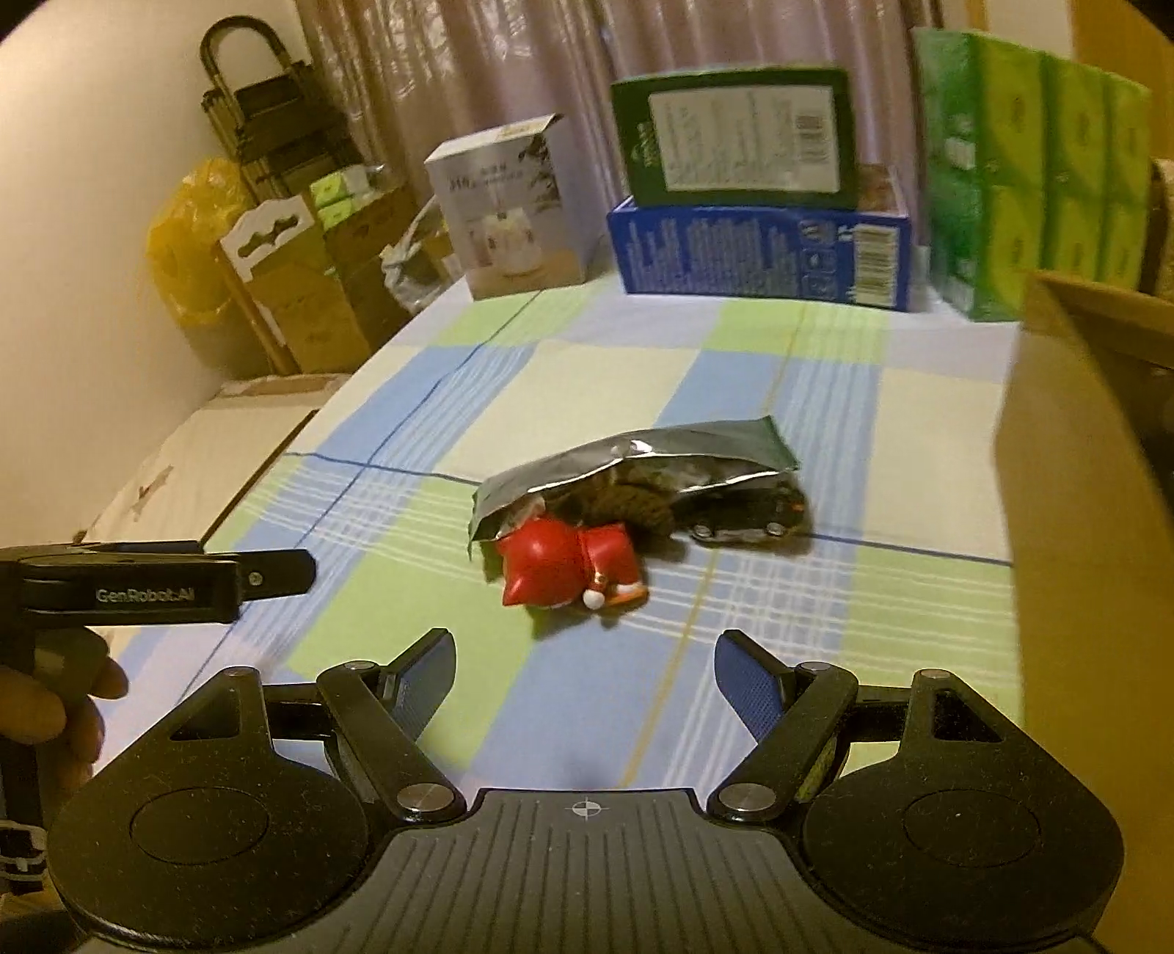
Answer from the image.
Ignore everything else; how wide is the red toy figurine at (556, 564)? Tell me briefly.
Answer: Just about 38 mm.
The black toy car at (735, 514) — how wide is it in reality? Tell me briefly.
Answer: Around 30 mm, I'd say.
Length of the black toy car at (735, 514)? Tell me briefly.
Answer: About 70 mm, I think.
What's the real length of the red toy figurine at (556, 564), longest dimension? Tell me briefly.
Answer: 68 mm or so.
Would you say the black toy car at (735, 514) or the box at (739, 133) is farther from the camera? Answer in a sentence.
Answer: The box is more distant.
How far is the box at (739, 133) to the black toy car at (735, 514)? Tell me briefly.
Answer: Around 323 mm, point to point.
